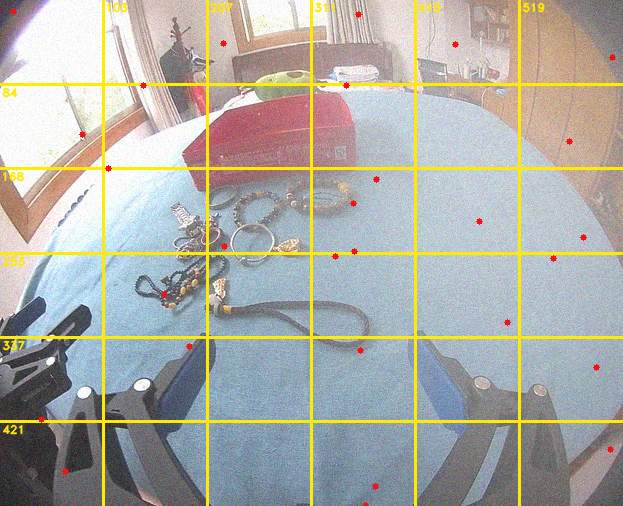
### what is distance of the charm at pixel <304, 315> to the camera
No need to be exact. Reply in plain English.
The depth is 19 centimetres.

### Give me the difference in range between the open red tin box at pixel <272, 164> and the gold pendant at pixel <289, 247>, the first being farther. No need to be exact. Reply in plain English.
Roughly 7 centimetres farther from the camera.

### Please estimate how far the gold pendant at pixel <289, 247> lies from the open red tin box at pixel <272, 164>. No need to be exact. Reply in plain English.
Roughly 14 centimetres in a straight line.

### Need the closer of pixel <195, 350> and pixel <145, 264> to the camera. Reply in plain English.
Pixel <195, 350> is closer to the camera.

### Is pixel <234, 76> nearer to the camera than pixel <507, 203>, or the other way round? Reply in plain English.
Pixel <507, 203> is closest.

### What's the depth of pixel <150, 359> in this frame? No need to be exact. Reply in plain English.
It's about 17 centimetres away.

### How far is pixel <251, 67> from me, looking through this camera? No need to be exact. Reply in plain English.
Close to 195 centimetres.

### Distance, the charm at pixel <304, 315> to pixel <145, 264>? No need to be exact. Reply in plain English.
Roughly 22 centimetres in a straight line.

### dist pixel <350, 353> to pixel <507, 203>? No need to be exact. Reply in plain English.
I get 30 centimetres.

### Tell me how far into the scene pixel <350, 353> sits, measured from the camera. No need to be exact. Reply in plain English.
The camera is 17 centimetres from pixel <350, 353>.

